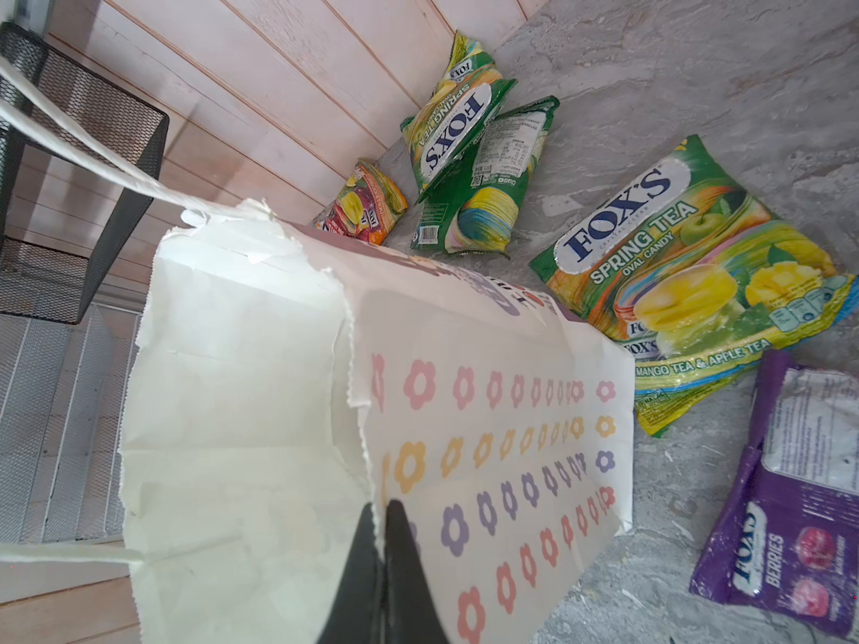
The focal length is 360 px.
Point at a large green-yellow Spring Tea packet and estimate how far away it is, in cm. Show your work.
Location: (686, 271)
Opposite edges: (639, 176), (761, 353)
Apparent size = sqrt((761 - 639)^2 + (353 - 176)^2) = 215 px
Actual size ≈ 13.1 cm
Depth = focal length * actual size / apparent size = 360 * 13.1 / 215 = 21.9 cm
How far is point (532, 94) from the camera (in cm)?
37.4
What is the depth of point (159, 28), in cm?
36.8
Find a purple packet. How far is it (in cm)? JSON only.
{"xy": [798, 575], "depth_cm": 17.7}
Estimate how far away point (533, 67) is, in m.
0.38
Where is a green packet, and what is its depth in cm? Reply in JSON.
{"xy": [472, 206], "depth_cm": 35.5}
